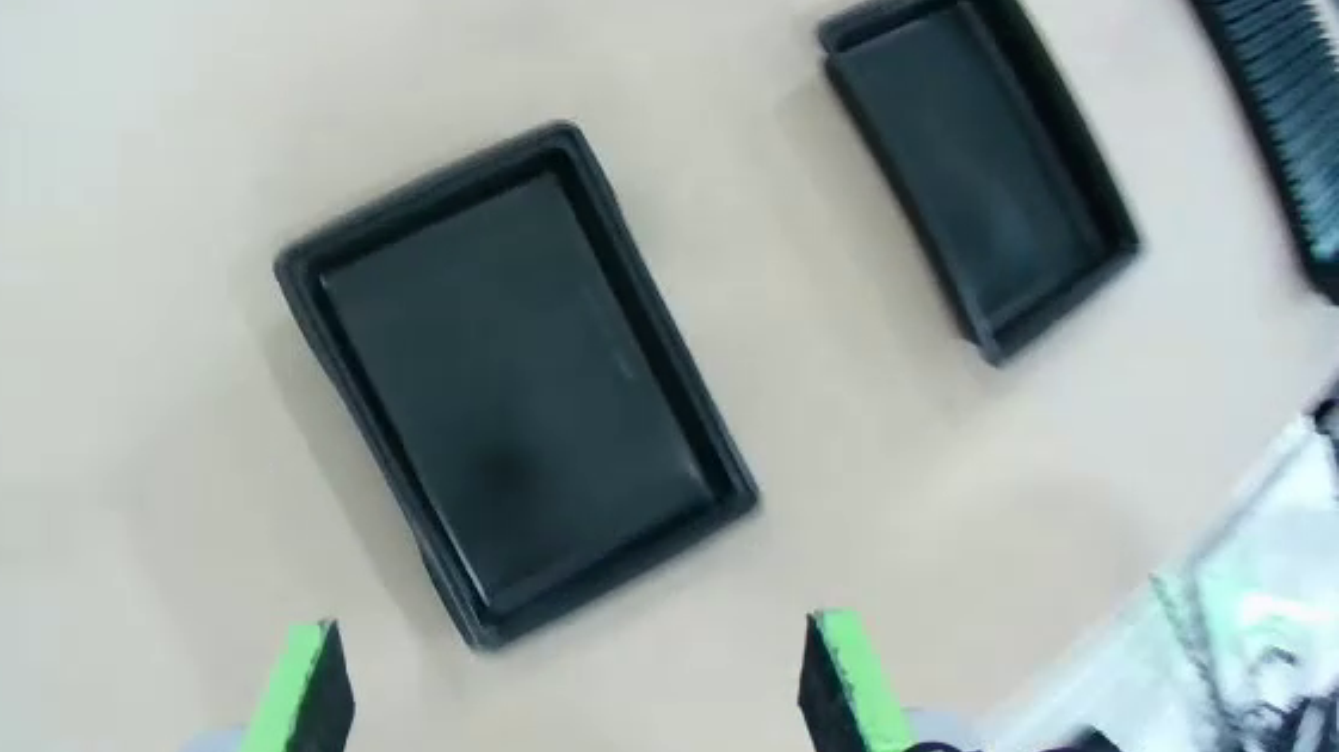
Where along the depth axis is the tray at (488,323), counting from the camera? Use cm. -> 37.0 cm
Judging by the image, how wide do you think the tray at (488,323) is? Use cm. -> 13.2 cm
